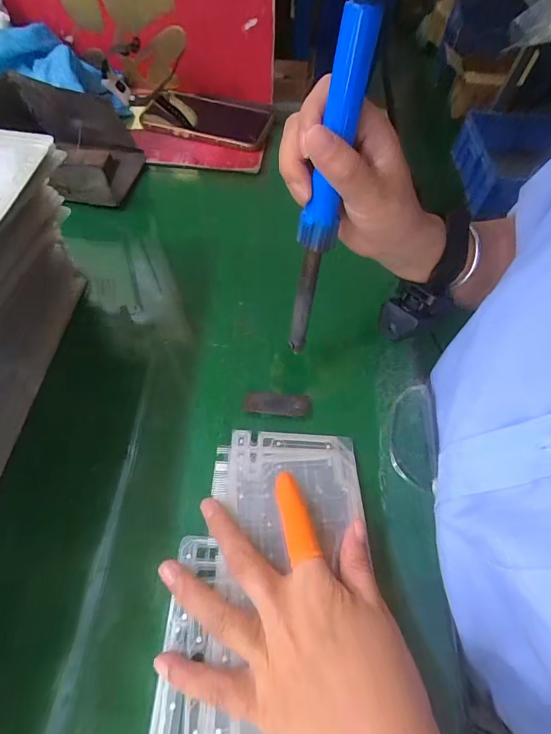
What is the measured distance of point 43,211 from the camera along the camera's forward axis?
27.0 centimetres

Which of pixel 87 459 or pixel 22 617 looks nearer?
pixel 22 617

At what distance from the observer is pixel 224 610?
23.7 cm

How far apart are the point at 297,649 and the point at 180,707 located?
80 mm

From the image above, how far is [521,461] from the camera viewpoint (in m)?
0.20

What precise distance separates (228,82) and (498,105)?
51.30 inches

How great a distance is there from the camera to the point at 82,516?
1.334 ft

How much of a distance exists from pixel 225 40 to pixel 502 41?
1558mm

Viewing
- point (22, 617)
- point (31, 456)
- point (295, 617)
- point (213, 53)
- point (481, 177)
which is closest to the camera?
point (295, 617)

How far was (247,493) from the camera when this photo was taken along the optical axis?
29.2cm

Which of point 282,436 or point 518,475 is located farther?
point 282,436

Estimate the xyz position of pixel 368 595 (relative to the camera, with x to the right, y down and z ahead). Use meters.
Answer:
(0.053, 0.130, 0.239)

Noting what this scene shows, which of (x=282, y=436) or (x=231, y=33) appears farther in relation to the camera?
(x=231, y=33)

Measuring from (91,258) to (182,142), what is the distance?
19.2cm

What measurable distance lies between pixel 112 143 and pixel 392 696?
0.56 metres

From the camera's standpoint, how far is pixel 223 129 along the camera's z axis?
0.60 metres

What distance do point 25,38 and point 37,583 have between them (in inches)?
24.19

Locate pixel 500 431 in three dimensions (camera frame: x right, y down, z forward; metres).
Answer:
(0.122, 0.033, 0.215)

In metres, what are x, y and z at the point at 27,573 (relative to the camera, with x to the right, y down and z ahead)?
(-0.221, 0.181, 0.367)

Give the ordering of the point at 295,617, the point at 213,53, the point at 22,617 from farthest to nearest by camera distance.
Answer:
the point at 213,53
the point at 22,617
the point at 295,617

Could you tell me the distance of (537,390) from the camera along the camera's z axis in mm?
203

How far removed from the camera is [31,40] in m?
0.45

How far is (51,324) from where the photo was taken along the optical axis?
1.107ft
